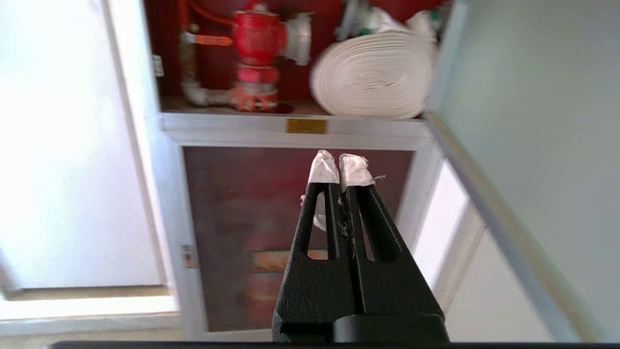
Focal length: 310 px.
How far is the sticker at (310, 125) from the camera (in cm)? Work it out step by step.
Real size ~ 8.6 cm
Edge pixels: (286, 125), (326, 126)
Size in pixels = sqrt((326 - 286)**2 + (126 - 125)**2) = 40 px
Depth = focal length * real size / size in pixels = 310 * 8.6 / 40 = 66.7 cm
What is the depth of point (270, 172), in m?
0.742
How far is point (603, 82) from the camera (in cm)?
28.5
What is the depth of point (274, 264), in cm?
90.7
